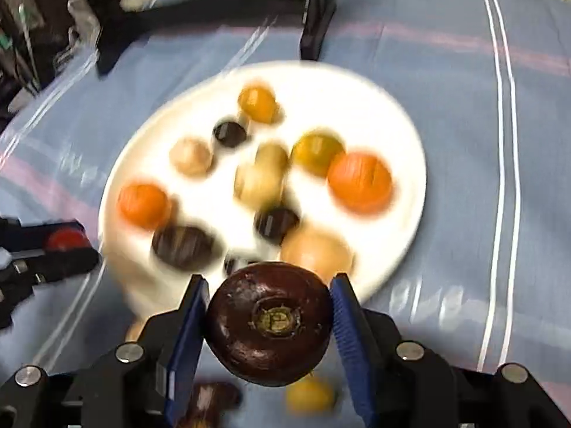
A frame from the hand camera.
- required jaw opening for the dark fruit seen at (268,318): 3.8 cm
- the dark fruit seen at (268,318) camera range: 10.2 cm
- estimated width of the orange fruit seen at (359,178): 4.3 cm
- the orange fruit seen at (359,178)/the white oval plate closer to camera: the orange fruit
